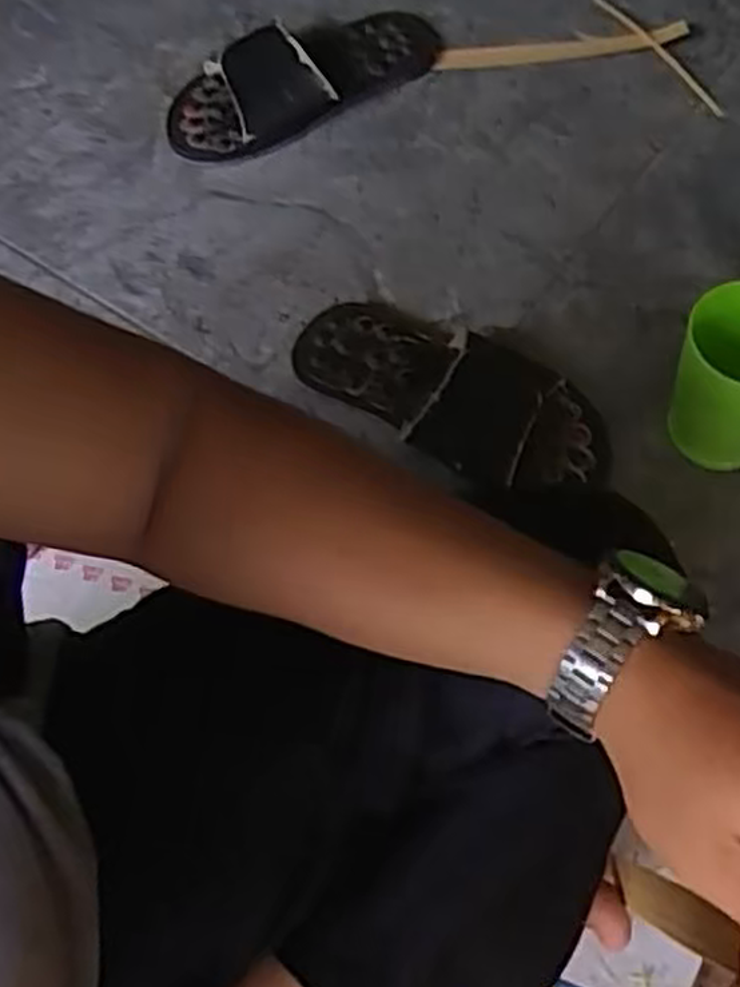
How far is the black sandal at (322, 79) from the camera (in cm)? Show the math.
Edges: (171, 147), (428, 20)
Actual size ≈ 27.6 cm
Size in the image = √((428 − 171)² + (147 − 20)²) = 287 px
Focal length ≈ 980 px
Depth = focal length × actual size / size in the image = 980 × 27.6 / 287 = 94.2 cm
